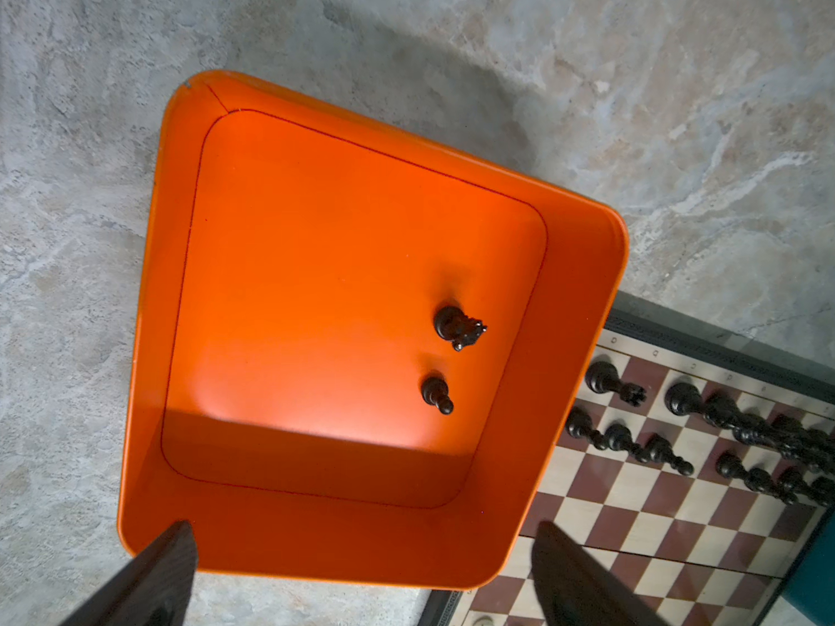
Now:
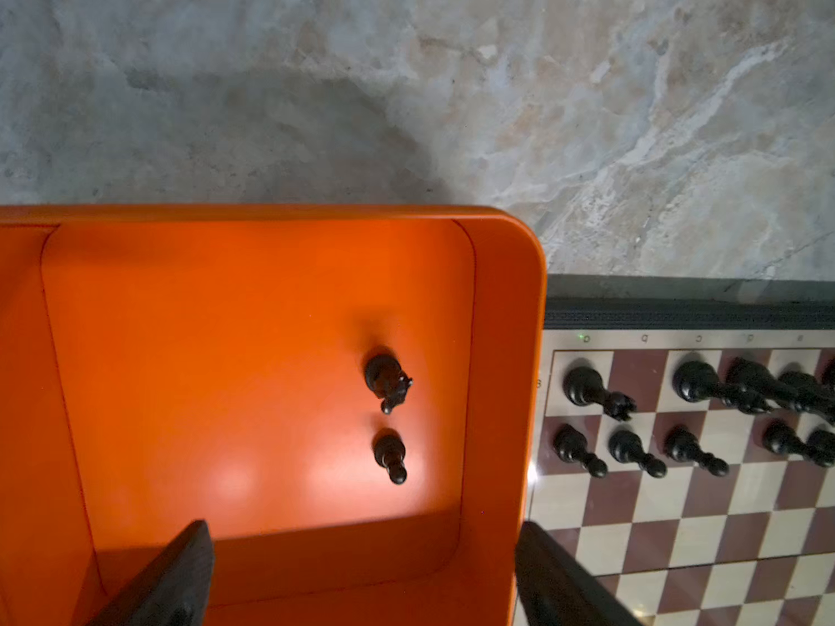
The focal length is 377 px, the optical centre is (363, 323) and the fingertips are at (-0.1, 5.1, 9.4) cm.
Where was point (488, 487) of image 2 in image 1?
[512, 441]
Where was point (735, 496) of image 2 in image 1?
[684, 505]
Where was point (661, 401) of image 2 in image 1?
[652, 408]
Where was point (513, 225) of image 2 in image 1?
[612, 217]
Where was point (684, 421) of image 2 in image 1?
[664, 431]
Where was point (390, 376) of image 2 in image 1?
[464, 322]
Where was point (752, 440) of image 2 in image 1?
[708, 461]
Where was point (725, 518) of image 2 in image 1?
[671, 521]
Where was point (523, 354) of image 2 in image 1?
[584, 330]
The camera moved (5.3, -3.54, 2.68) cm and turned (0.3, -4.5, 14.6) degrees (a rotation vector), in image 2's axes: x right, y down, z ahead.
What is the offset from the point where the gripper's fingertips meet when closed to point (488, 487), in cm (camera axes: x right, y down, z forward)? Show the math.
In image 1: (512, 441)
Lens distortion: small
Corrected for the turn = (512, 441) rotated by (-0.3, 4.5, -14.6) degrees = (574, 401)
Parallax in x = 574 - 488 = 86 px
Pixels from centre = 574 - 363 = 211 px
Depth = (focal length * move right - pixels from centre * move ahead) / parallax = (377 * 5.3 - 211 * 2.68) / 86 = (1998.1 - 565.48) / 86 = 1432.62 / 86 = 16.7 cm
Right of the camera: about 5.6 cm
Down from the camera: about 6.8 cm
Offset = (right, down, depth) - fingertips = (5.6, 6.8, 16.7) - (-0.1, 5.1, 9.4) = (5.7, 1.7, 7.3) cm
Between the fingers? no
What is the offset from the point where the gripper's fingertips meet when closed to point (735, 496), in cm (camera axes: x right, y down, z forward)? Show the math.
In image 1: (684, 505)
Lens distortion: small
Corrected for the turn = (684, 505) rotated by (-0.3, 4.5, -14.6) degrees = (780, 424)
Parallax in y = 424 - 496 = -72 px
Pixels from centre = 424 - 323 = 101 px
Depth = (focal length * move down - pixels from centre * move ahead) / parallax = (377 * (-3.54) - 101 * 2.68) / (-72) = (-1334.58 - 270.68) / (-72) = -1605.26 / (-72) = 22.3 cm
Right of the camera: about 22.2 cm
Down from the camera: about 9.5 cm
Offset = (right, down, depth) - fingertips = (22.2, 9.5, 22.3) - (-0.1, 5.1, 9.4) = (22.3, 4.4, 12.9) cm
Between the fingers? no
